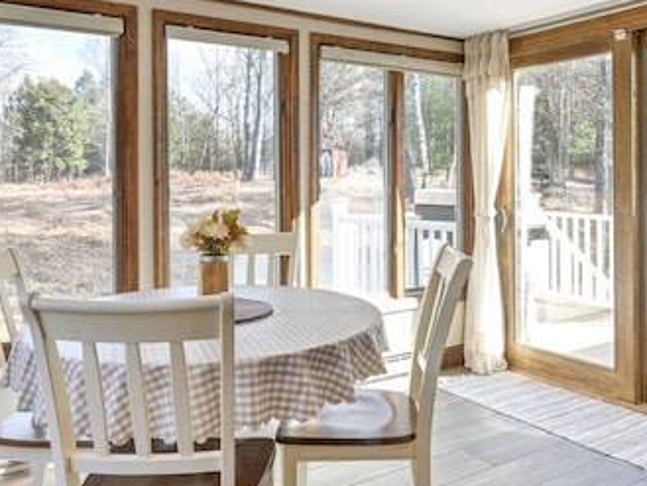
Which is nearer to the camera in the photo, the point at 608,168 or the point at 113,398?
the point at 113,398

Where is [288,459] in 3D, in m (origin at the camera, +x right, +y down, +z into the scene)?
(-0.11, 0.67, 2.10)

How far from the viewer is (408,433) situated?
210 centimetres

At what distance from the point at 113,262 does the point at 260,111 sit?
1.20 m

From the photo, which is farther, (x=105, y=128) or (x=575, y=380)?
(x=575, y=380)

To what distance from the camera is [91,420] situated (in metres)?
1.61

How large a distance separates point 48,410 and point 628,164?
10.7ft

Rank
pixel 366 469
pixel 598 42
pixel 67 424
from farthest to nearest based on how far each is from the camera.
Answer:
pixel 598 42, pixel 366 469, pixel 67 424

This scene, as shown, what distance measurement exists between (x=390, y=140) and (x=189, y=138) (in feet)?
4.62

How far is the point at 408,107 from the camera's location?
4353 millimetres

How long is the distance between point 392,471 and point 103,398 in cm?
175

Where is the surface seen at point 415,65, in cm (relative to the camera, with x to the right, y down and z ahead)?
(63, -120, 425)

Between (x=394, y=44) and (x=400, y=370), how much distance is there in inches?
85.7

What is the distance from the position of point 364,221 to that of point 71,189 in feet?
6.13

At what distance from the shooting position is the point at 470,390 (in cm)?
409

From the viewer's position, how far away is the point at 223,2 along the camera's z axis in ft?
11.6

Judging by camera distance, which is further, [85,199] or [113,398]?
[85,199]

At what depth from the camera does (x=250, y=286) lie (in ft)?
9.54

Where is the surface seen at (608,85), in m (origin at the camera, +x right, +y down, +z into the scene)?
(1.71, -0.95, 3.75)

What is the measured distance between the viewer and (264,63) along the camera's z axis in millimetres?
3776

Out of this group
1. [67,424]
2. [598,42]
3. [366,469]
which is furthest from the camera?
[598,42]

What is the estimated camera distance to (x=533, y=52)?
4.13 m

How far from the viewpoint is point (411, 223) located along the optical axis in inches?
175
